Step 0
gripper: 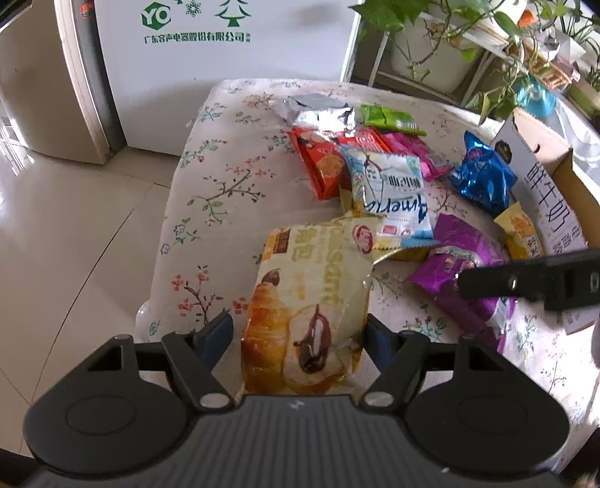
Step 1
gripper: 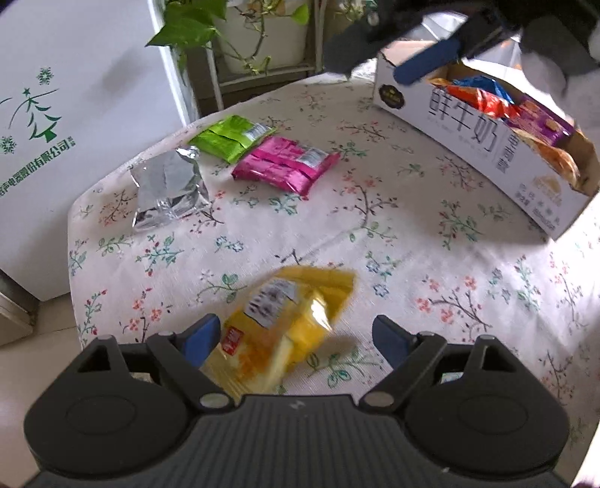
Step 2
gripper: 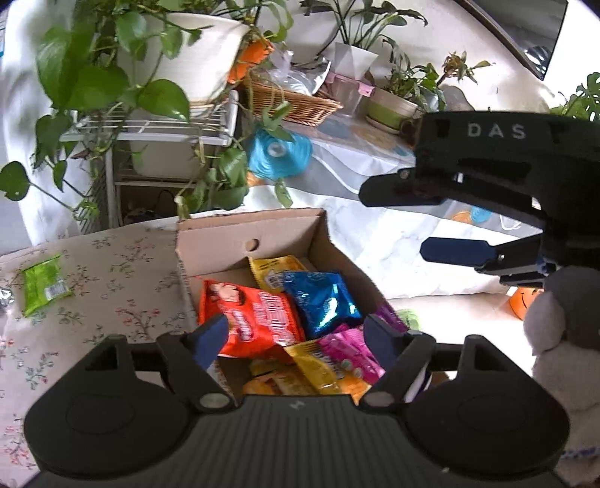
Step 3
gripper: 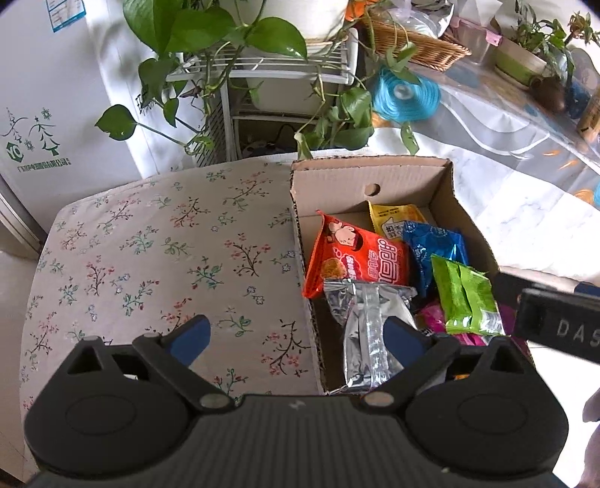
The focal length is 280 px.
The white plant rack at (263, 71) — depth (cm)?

27.3 cm

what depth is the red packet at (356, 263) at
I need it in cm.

23.2 cm

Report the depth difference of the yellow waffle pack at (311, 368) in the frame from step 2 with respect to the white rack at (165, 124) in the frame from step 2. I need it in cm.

-9.5 cm

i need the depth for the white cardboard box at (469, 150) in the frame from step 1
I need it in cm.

23.8 cm

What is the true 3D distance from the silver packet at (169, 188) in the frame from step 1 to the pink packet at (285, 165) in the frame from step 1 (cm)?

10.1 cm

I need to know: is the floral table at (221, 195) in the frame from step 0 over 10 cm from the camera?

yes

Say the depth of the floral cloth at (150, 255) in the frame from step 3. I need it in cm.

31.0 cm

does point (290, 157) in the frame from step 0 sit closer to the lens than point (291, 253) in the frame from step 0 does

no

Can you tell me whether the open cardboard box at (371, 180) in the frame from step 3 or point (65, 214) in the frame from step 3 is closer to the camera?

the open cardboard box at (371, 180) in the frame from step 3

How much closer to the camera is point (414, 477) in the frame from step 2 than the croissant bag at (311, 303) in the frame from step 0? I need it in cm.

8.2 cm

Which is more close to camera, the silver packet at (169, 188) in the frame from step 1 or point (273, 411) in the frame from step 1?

point (273, 411) in the frame from step 1

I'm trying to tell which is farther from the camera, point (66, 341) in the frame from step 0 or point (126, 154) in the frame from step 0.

point (126, 154) in the frame from step 0

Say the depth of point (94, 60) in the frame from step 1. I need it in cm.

19.8 cm

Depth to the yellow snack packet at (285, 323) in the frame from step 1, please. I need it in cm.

13.1 cm

